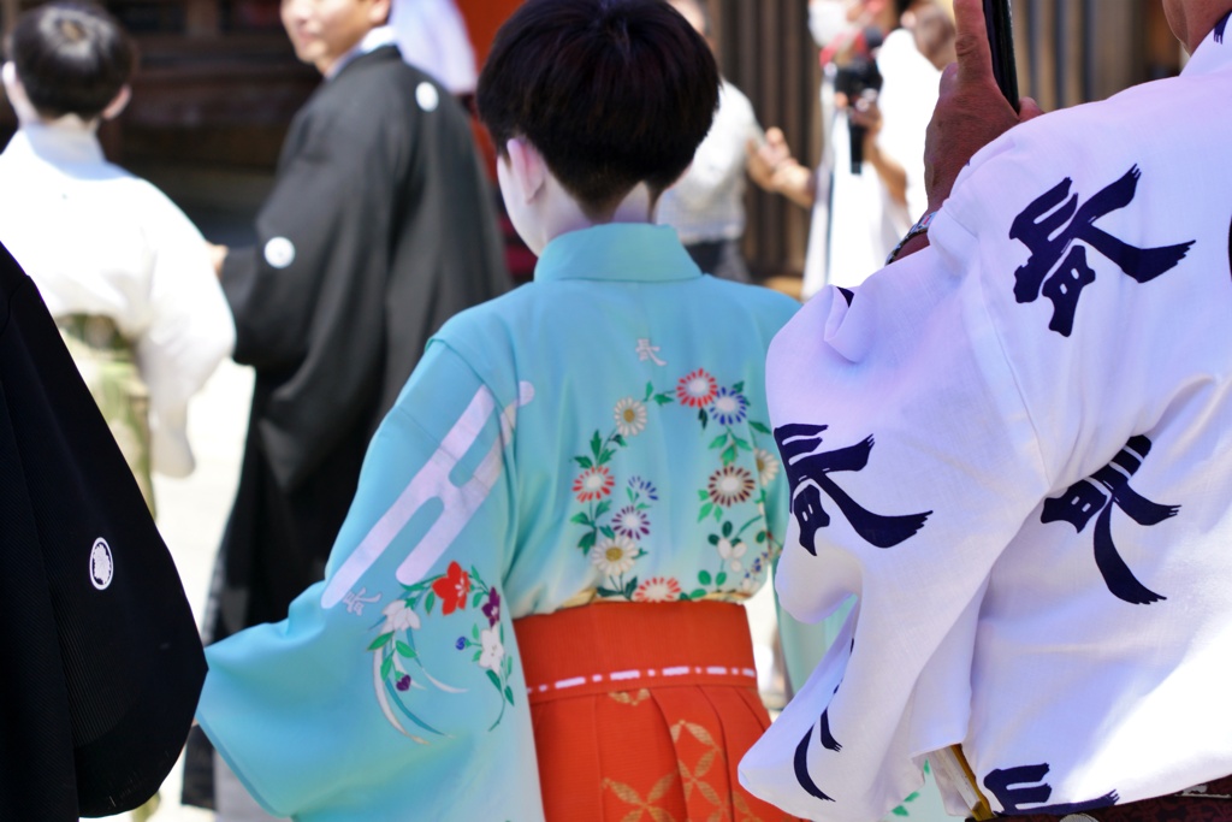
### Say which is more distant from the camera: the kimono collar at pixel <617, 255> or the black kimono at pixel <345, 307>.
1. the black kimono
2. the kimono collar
1

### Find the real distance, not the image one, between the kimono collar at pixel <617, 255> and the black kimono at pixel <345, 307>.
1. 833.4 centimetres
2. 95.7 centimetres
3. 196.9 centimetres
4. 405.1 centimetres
2

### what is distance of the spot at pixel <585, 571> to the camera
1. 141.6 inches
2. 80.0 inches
2

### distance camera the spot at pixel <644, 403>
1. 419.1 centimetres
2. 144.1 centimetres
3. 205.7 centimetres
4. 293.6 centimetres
3

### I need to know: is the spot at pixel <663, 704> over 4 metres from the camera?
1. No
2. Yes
1

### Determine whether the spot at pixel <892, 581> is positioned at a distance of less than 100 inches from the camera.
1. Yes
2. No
1

